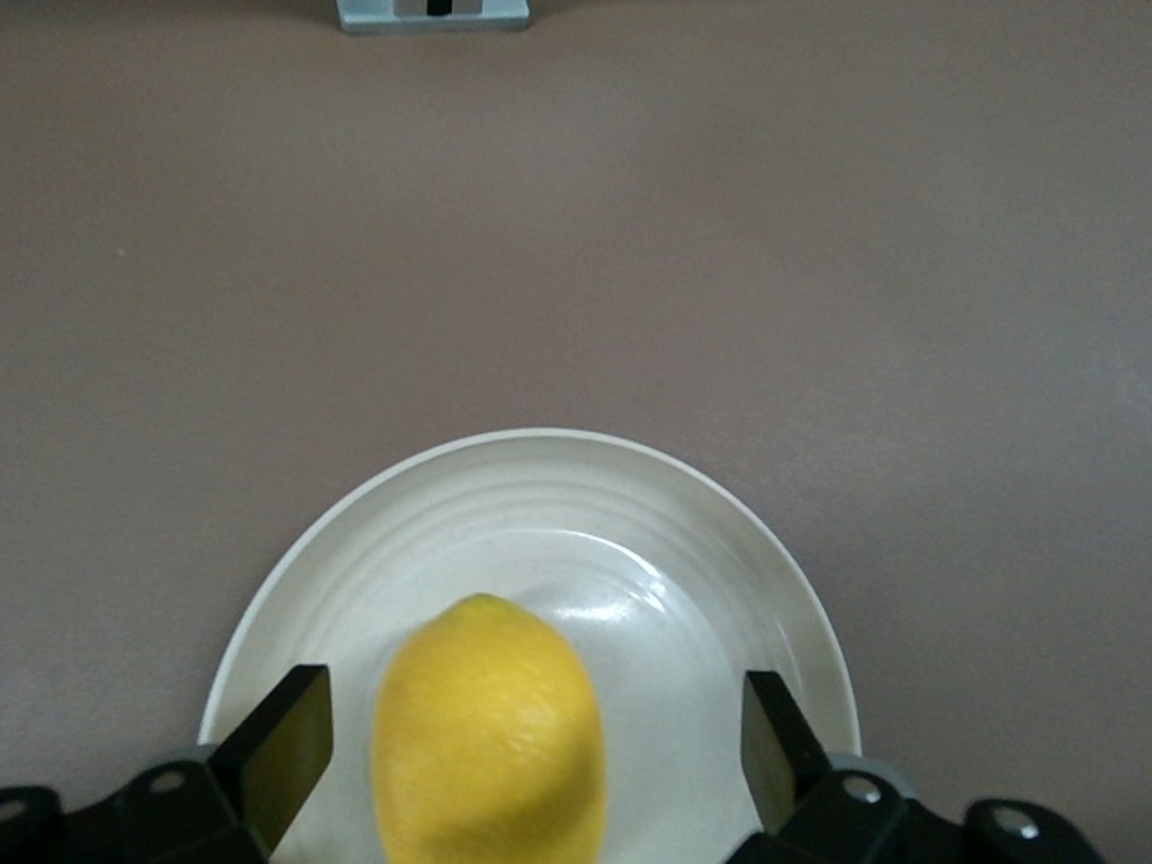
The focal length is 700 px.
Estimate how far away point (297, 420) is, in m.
0.237
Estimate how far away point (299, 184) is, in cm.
26.1
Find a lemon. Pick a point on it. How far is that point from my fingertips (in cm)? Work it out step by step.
Where the fingertips would meet: pixel (537, 703), depth ≈ 16.4 cm
Lemon: pixel (486, 729), depth ≈ 16.4 cm
Ahead = object depth - fingertip depth = 16.4 - 16.4 = 0.0 cm
Right of the fingertips ≈ -1.2 cm
Down from the fingertips ≈ 0.6 cm
Distance = √(ahead² + right² + down²) = √(0.0² + (-1.2)² + 0.6²) = 1.3 cm
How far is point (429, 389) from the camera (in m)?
0.250
